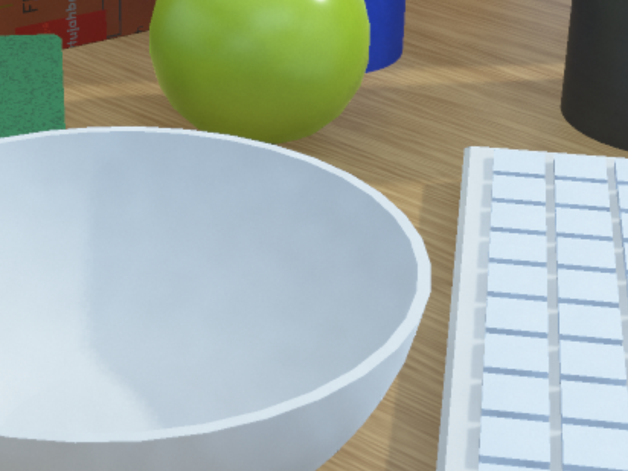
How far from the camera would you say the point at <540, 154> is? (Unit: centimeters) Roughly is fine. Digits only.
52
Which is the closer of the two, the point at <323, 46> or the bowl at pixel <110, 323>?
bowl at pixel <110, 323>
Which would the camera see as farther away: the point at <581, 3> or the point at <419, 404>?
point at <581, 3>
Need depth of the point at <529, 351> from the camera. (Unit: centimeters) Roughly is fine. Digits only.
42
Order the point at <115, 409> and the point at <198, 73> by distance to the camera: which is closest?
point at <115, 409>
